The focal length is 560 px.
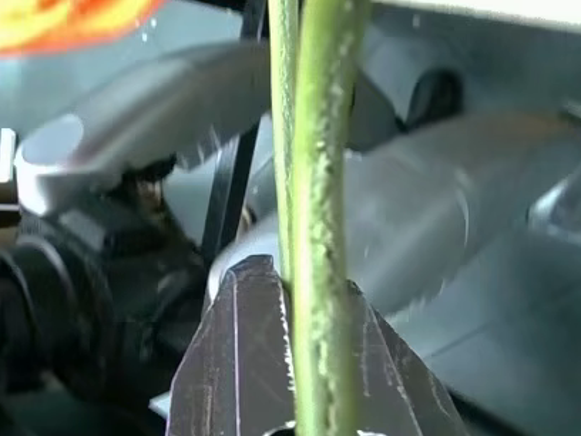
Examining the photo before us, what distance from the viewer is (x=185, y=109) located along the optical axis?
1.429 feet

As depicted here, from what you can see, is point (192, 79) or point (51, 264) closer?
point (51, 264)

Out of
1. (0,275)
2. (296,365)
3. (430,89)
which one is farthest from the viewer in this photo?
(430,89)

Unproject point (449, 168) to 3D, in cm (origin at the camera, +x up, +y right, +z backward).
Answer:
(3.0, 9.5, -34.8)

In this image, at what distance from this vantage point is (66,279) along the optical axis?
29.3 cm

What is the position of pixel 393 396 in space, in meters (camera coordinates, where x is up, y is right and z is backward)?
(-0.020, 0.011, -0.063)

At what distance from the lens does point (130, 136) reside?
382 mm

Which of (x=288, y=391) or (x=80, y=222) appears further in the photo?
(x=80, y=222)

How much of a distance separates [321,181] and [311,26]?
0.052ft

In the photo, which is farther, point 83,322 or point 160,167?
point 160,167

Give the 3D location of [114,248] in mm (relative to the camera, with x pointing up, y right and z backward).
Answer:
(-17, -97, -305)

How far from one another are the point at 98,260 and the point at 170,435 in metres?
0.259

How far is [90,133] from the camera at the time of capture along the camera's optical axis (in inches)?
14.31

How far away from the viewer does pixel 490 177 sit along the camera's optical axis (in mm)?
364

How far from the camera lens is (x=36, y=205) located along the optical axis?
0.323 metres

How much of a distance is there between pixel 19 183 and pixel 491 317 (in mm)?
716

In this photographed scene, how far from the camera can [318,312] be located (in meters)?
0.060

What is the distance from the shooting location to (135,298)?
11.87 inches

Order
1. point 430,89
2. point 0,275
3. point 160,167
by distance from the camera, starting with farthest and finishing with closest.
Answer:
point 430,89 → point 160,167 → point 0,275

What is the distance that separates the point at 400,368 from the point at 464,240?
0.294 meters

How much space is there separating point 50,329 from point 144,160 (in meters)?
0.148

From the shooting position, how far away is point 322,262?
6.1 cm

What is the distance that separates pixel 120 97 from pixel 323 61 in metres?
0.378
